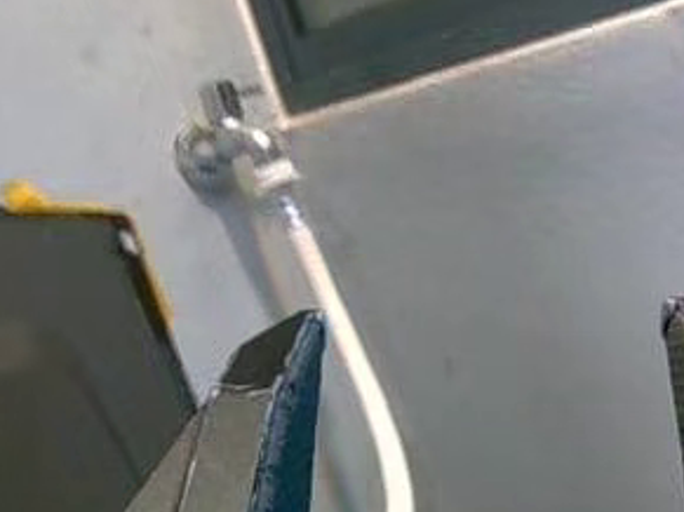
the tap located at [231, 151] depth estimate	75.0 cm
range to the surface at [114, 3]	72.4 cm
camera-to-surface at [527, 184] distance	68.6 cm
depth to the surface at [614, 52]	62.6 cm
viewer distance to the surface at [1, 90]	64.4 cm
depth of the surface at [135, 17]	73.8 cm
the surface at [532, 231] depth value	69.1 cm
